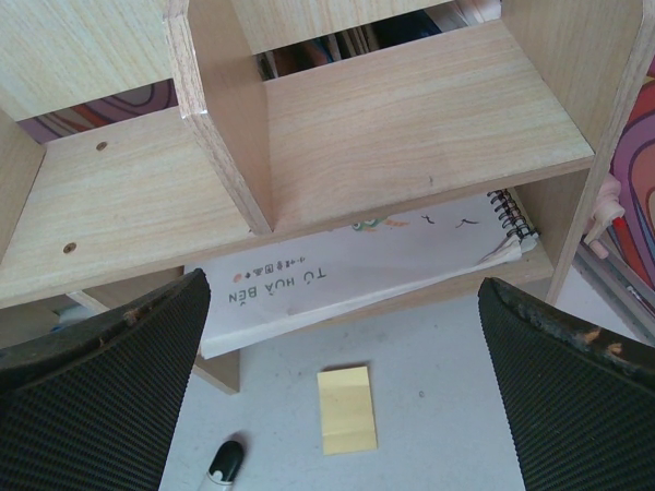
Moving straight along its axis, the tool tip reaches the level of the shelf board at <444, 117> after 0.146m.
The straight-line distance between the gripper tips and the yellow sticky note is 0.316m.
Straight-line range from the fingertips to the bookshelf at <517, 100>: 0.185m.
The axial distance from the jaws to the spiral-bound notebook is 0.109m.
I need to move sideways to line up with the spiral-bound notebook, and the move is 0.061m left.
